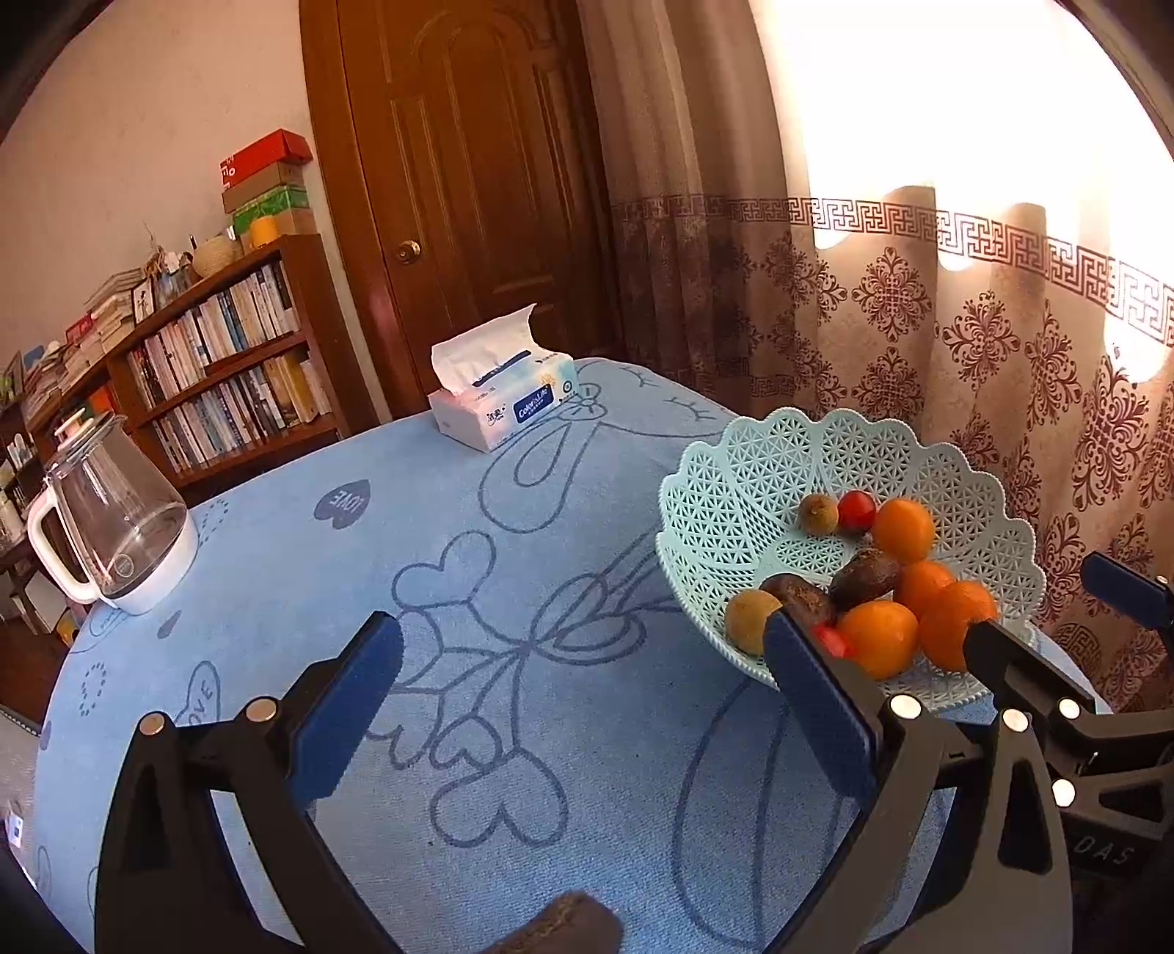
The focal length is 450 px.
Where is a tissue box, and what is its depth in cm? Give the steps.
Location: (523, 392)
Edges: (496, 370), (519, 429)
Span in the image = √((519 − 496)² + (429 − 370)²) = 63 px
Real span ≈ 6.2 cm
Distance = focal length × real span ÷ span in the image = 450 × 6.2 ÷ 63 = 44.3 cm
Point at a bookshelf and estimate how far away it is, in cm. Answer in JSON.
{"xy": [320, 339], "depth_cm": 101.3}
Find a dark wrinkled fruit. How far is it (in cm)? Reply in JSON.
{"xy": [870, 574], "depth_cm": 18.0}
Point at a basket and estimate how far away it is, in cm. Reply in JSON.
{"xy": [731, 498], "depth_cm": 26.4}
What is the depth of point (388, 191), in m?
1.010
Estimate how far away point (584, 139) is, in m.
1.031
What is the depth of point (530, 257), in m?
1.200
